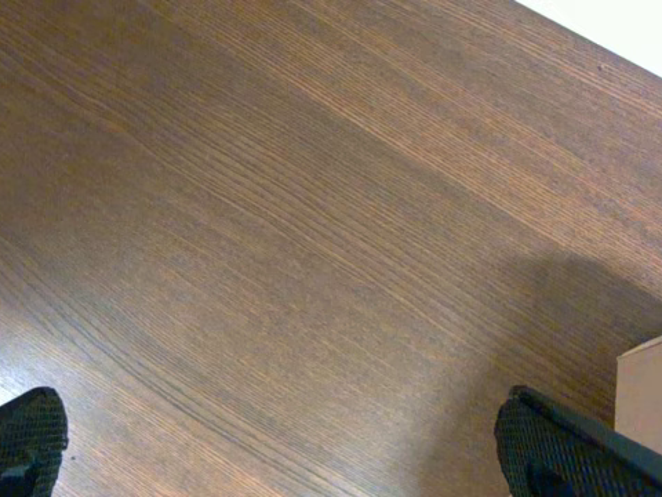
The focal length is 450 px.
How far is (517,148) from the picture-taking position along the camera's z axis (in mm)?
365

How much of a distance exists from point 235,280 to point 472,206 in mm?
197

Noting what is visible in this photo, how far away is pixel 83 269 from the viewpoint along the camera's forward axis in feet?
1.158

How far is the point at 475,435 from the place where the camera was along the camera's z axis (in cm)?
35.6

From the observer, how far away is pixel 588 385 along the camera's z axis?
359mm

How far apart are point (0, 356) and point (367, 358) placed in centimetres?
30.5

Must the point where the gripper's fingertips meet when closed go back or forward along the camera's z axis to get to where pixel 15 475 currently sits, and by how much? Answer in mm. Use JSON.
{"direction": "back", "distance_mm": 20}

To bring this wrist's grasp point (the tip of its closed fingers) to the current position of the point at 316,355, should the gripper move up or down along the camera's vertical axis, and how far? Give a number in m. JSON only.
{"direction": "down", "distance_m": 0.051}

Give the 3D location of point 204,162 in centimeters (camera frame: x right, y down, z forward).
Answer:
(-10.4, -7.0, 35.9)

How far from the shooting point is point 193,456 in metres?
0.349

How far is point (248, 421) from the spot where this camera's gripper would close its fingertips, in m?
0.283

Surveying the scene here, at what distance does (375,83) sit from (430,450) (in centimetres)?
29.3

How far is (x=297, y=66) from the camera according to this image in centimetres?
36.4

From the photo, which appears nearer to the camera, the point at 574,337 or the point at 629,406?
the point at 629,406

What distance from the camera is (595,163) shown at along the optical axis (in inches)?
14.41

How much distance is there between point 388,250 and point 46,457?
0.297m

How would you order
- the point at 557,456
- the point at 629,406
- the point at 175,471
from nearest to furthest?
the point at 557,456
the point at 629,406
the point at 175,471

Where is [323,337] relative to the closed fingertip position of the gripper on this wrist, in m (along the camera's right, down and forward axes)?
(0.003, 0.036, 0.261)

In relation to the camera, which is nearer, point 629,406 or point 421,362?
point 629,406

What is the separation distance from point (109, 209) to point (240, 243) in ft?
0.374

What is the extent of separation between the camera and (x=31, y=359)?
349 mm

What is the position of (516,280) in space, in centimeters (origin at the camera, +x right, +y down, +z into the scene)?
(14.3, 2.5, 36.1)

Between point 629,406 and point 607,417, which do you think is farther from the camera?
point 607,417

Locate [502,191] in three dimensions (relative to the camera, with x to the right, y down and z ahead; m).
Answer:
(0.133, -0.045, 0.364)

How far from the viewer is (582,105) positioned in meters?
0.368

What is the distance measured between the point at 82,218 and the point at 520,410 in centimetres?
36.4

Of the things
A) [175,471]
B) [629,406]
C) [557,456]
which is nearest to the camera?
[557,456]
